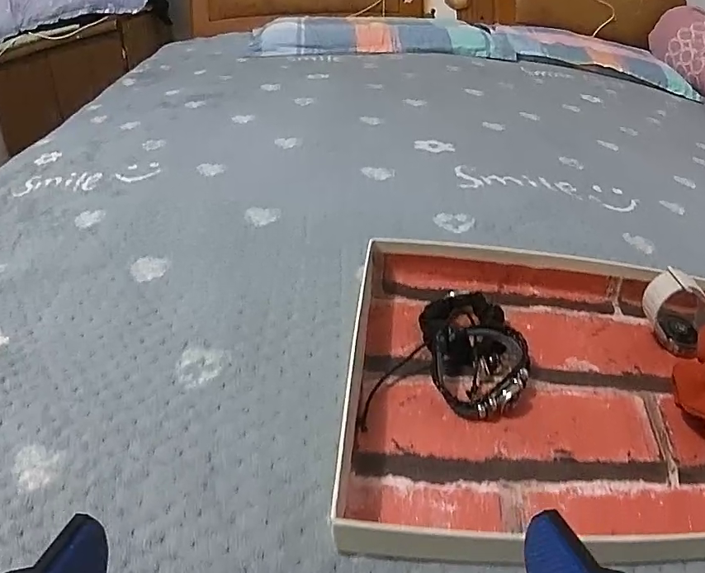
Identify whichever of the spot at pixel (508,295) and the spot at pixel (353,89) lies farther from the camera.
Answer: The spot at pixel (353,89).
The spot at pixel (629,347) is how far from the spot at pixel (67,319)? Measure in cm. Round it. Don't use digits.
Answer: Forty-four centimetres.
Is the spot at pixel (390,274) nearer the camera than the spot at pixel (541,154), or is it the reverse?
Answer: The spot at pixel (390,274).
distance from camera to the spot at pixel (629,347)? Measure in cm. Round it. Don't use digits.
Answer: Thirty-five centimetres.
